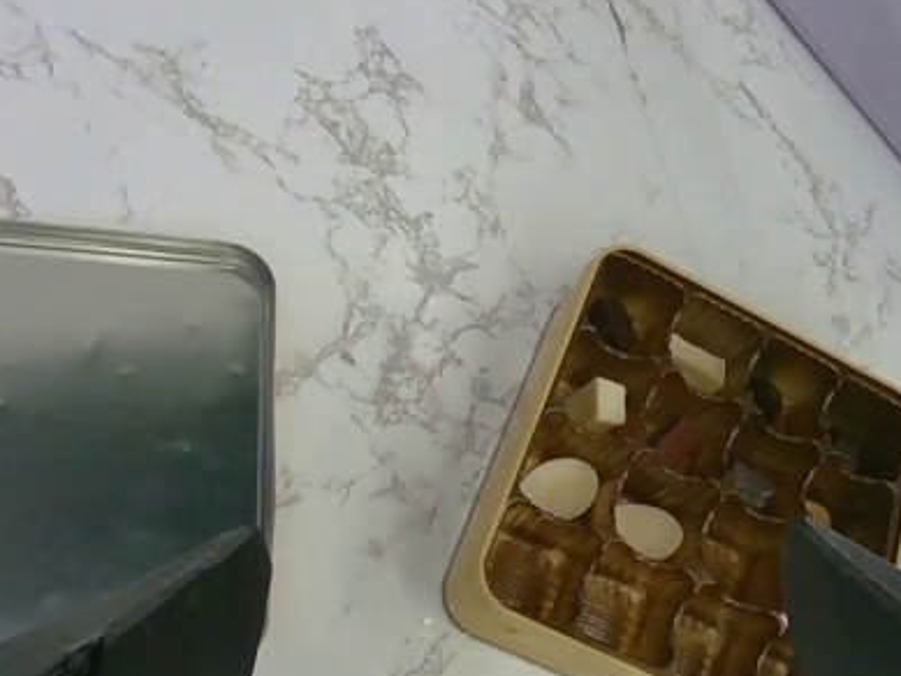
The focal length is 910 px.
From the wrist camera's view, if the gripper slides right, is it moving toward or away from the small cream-white chocolate seen at column 705, row 369? Toward.
Does the square gold gridded tray seen at column 684, row 635 come after or before the image centre in a right-to-left scan? Before.
